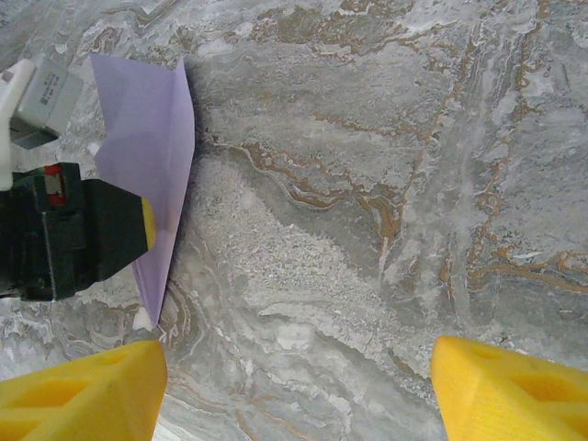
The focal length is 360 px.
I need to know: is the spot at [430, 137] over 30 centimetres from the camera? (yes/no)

no

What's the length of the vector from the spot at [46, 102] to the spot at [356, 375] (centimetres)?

21.9 centimetres

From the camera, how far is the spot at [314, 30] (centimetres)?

23.8 centimetres

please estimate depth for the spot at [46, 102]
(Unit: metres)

0.191 metres

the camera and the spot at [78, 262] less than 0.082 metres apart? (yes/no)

no

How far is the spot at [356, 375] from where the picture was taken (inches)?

7.3 inches

